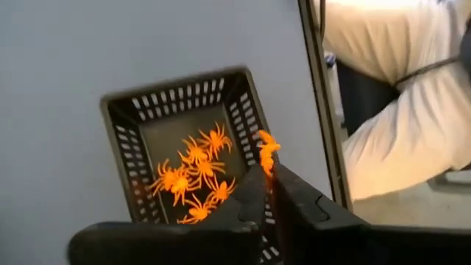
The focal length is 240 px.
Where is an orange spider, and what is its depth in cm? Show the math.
Pixel: (215, 140)
Edge pixels: (203, 147), (225, 135)
Apparent size = sqrt((225 - 203)^2 + (147 - 135)^2) = 25 px
True size: about 2.3 cm
Distance from the camera = focal length * true size / apparent size = 240 * 2.3 / 25 = 22.1 cm
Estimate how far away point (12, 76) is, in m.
0.20
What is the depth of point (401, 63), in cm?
64.7
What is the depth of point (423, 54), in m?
0.61
